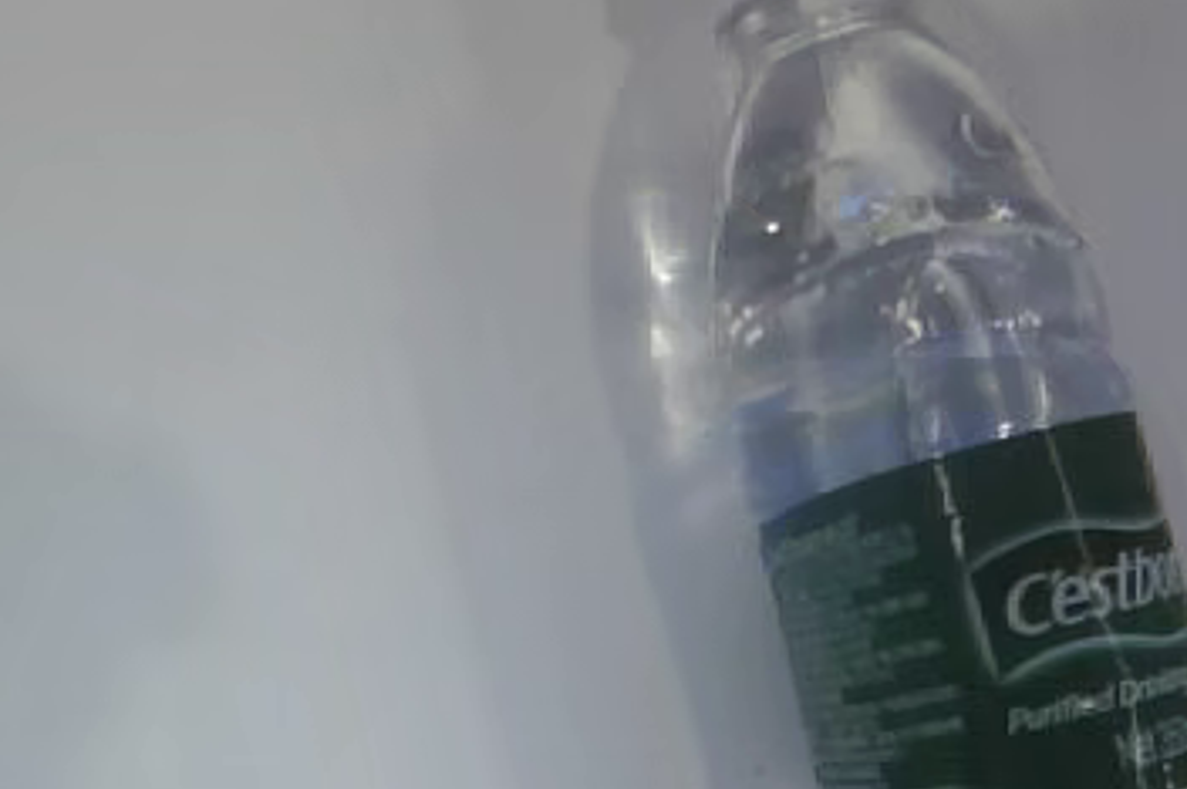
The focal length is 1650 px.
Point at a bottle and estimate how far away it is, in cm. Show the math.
Pixel: (1006, 696)
Endpoints: (749, 499), (1127, 386)
Size in the image = √((1127 - 749)² + (499 - 386)²) = 395 px
True size ≈ 5.7 cm
Distance = focal length × true size / size in the image = 1650 × 5.7 / 395 = 23.8 cm
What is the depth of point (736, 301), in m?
0.256
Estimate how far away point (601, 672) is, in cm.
29.0
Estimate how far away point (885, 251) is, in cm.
23.8
